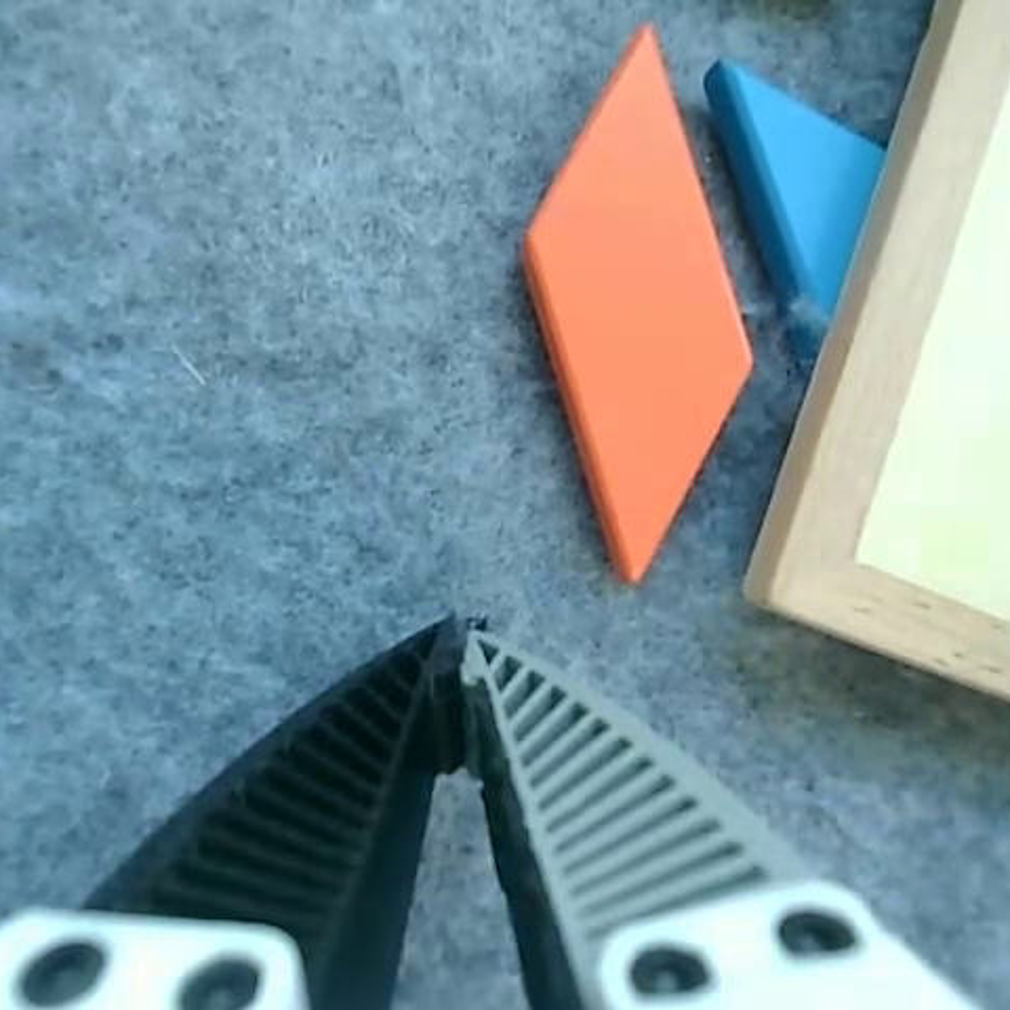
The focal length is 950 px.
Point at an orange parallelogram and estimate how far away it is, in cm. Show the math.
Location: (628, 274)
Edges: (545, 332), (728, 277)
Size in pixels = √((728 − 545)² + (332 − 277)²) = 191 px
Real size ≈ 2.6 cm
Depth = focal length × real size ÷ size in pixels = 950 × 2.6 ÷ 191 = 12.9 cm
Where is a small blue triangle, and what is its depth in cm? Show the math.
Location: (804, 173)
Edges: (749, 218), (880, 171)
Size in pixels = √((880 − 749)² + (218 − 171)²) = 139 px
Real size ≈ 1.9 cm
Depth = focal length × real size ÷ size in pixels = 950 × 1.9 ÷ 139 = 13.0 cm
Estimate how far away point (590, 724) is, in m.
0.10
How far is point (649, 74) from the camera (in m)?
0.13
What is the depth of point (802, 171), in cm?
13.0
